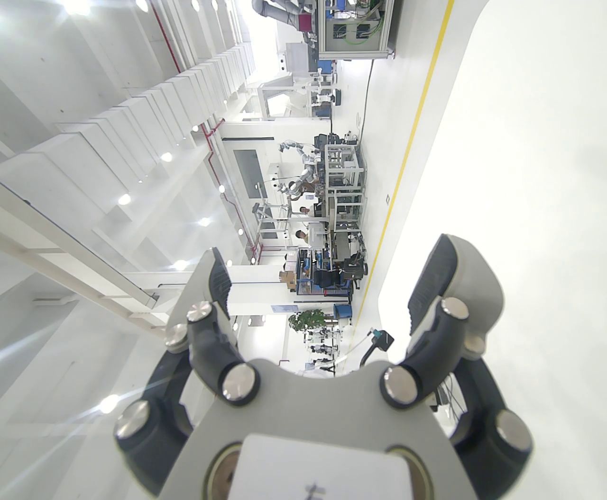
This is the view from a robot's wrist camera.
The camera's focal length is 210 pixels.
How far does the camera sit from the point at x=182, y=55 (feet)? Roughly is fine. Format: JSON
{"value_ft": 14}
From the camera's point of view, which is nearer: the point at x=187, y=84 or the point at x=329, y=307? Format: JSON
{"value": "point at x=187, y=84"}
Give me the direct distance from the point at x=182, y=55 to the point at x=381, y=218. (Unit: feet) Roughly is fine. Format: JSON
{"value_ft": 17}
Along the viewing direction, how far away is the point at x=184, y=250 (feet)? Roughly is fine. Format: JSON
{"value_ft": 19}
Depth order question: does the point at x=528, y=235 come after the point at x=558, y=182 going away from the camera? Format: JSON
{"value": true}
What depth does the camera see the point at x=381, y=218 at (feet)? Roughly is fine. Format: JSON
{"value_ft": 11}
